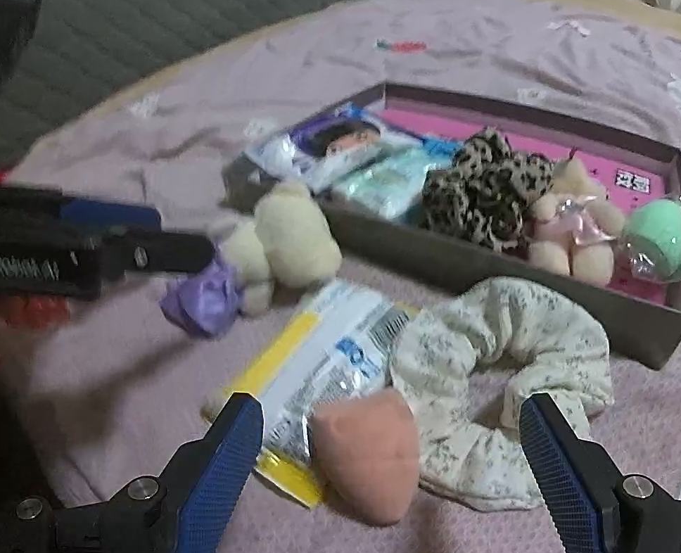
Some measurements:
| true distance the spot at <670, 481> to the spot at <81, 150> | 56.8cm |
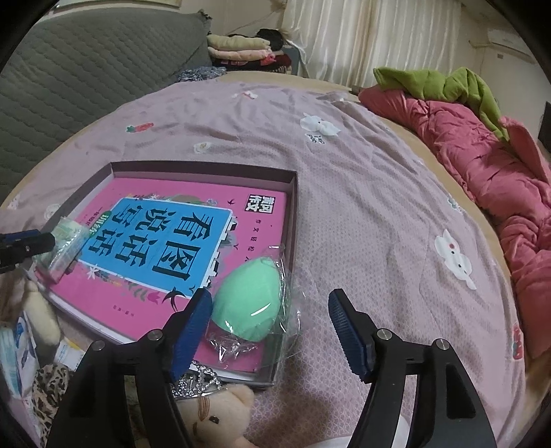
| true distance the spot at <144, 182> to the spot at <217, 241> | 17.1cm |
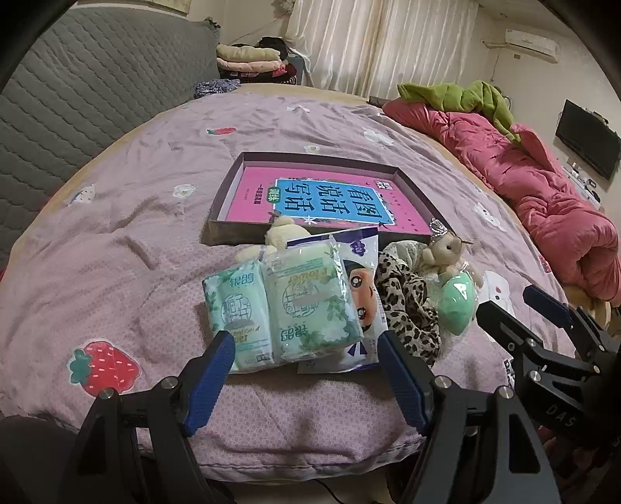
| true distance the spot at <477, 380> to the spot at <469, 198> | 45.7cm |
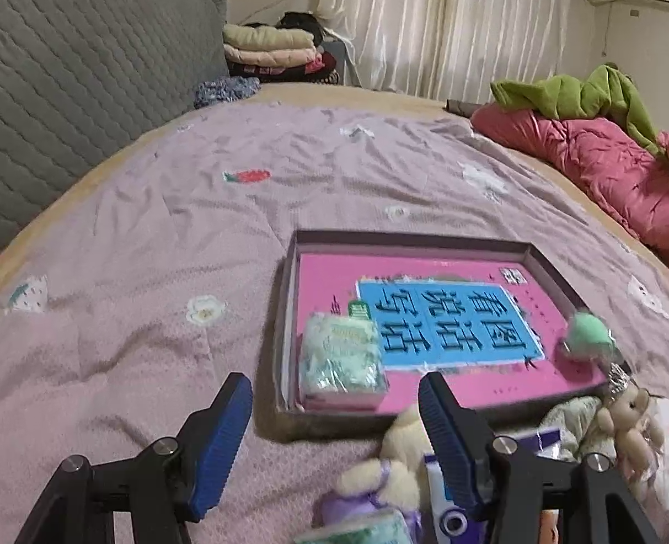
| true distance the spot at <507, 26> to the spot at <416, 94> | 111.1cm |
